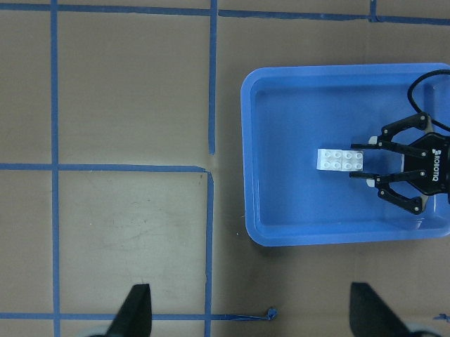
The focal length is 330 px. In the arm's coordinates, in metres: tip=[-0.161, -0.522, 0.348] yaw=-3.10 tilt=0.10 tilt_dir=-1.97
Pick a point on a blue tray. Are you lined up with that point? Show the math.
Blue tray: pixel (300, 110)
Where the gripper would land: (226, 201)
Offset right in the picture ≈ 0.117 m
Offset up in the picture ≈ 0.141 m
Picture right, in the arm's axes = (cos(yaw), sin(yaw)) = (cos(-3.10), sin(-3.10)) = (-0.999, -0.042)
Picture up, in the arm's axes = (-sin(yaw), cos(yaw)) = (0.042, -0.999)
Move = offset right × picture right + offset up × picture up = 0.117 × (-0.999, -0.042) + 0.141 × (0.042, -0.999) = (-0.111, -0.146) m
Goal = tip + move = (-0.161, -0.522) + (-0.111, -0.146) = (-0.272, -0.668) m
Length of the move = √((-0.111)² + (-0.146)²) = 0.183 m
Lined up (within 0.02 m)? 0.183 ≥ 0.02, so no
